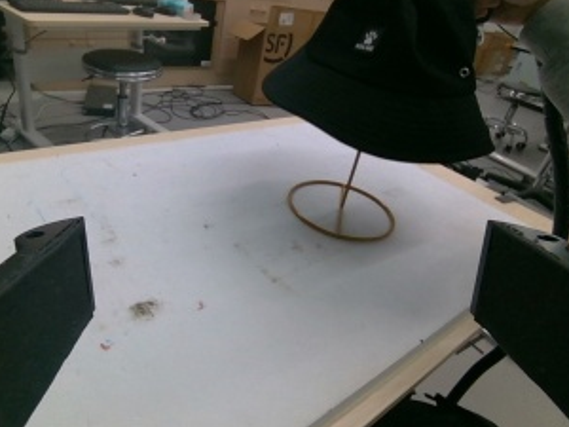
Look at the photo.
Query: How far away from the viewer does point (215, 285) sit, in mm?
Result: about 428 mm
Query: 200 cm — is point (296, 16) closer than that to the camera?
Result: no
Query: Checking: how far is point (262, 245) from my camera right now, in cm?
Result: about 50.5 cm
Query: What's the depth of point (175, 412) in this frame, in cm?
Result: about 30.6 cm
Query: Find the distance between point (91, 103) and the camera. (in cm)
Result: about 225.5 cm
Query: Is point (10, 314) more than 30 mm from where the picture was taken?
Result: yes
